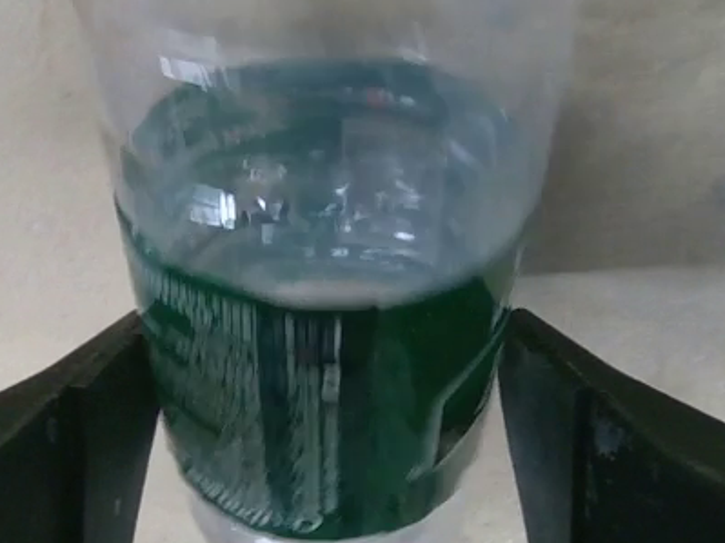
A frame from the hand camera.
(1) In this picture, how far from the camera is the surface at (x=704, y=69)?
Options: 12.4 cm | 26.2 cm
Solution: 12.4 cm
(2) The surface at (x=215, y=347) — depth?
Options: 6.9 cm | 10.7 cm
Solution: 10.7 cm
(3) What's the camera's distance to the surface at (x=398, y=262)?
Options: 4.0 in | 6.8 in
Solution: 4.0 in
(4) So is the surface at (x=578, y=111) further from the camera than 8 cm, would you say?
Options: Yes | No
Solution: Yes
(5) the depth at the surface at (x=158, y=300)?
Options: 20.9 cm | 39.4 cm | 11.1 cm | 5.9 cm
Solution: 11.1 cm
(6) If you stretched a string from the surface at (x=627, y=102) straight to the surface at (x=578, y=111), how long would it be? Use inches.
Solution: 0.3 in
